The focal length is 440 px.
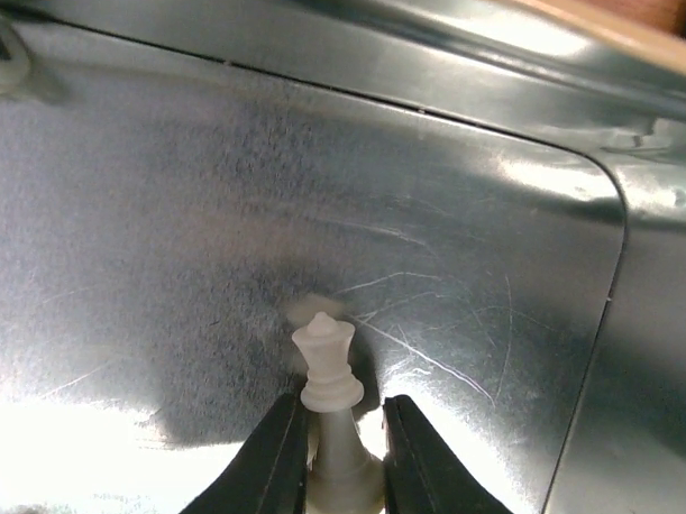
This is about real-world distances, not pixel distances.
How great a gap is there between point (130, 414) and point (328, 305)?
0.047 metres

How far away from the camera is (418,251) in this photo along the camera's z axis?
3.85 inches

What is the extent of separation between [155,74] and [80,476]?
0.274ft

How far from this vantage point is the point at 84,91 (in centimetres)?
8.0

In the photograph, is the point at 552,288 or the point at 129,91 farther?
the point at 552,288

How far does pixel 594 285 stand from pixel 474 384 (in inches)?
1.51

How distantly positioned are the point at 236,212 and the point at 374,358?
4.5cm

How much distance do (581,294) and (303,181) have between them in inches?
2.87

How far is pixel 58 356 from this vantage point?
3.37 inches

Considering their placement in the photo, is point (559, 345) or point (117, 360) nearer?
point (117, 360)

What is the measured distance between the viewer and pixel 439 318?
0.102m

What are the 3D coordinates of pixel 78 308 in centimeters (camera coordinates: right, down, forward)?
(-5.2, 1.0, 8.5)

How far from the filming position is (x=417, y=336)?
4.00 inches

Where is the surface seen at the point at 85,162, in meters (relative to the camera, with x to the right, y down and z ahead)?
(-0.048, -0.018, 0.081)

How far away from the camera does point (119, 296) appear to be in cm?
8.6

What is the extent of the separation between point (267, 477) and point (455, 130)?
7.5 cm

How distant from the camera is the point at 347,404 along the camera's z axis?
0.087 m

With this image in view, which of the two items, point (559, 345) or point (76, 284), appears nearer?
point (76, 284)

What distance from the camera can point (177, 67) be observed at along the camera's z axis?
0.082 meters

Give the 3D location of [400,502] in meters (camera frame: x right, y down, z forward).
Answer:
(0.010, 0.044, 0.078)

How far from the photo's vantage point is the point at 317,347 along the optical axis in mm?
89
